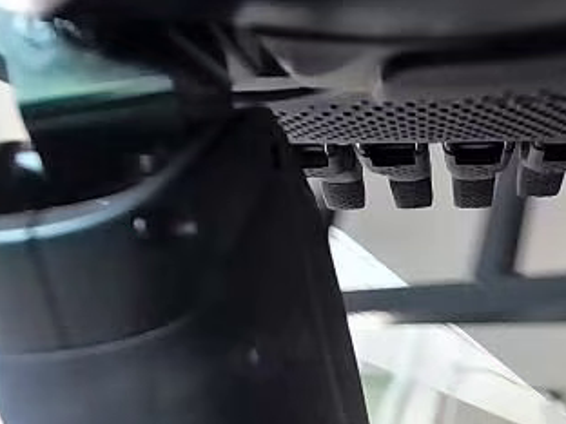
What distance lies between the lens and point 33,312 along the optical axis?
0.052m

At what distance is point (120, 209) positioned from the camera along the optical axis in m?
0.051

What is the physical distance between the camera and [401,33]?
54 millimetres

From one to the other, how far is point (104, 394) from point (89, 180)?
0.065 ft

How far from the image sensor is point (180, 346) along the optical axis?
5.3cm

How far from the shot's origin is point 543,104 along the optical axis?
0.068 meters

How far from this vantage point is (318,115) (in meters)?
0.075

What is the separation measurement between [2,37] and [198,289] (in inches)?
1.14

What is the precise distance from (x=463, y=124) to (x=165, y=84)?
44 millimetres

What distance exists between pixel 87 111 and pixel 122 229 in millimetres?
12

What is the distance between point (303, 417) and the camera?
6.1cm

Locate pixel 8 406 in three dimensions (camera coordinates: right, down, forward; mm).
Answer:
(-26, 19, 57)

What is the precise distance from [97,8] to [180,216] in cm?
2.0

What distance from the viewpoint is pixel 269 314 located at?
0.189 feet

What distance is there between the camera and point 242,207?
57 millimetres

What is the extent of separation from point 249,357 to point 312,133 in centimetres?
3.7

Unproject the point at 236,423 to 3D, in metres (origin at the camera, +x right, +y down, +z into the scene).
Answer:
(-0.005, 0.021, 0.055)

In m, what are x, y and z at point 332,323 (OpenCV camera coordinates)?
(0.006, 0.014, 0.067)
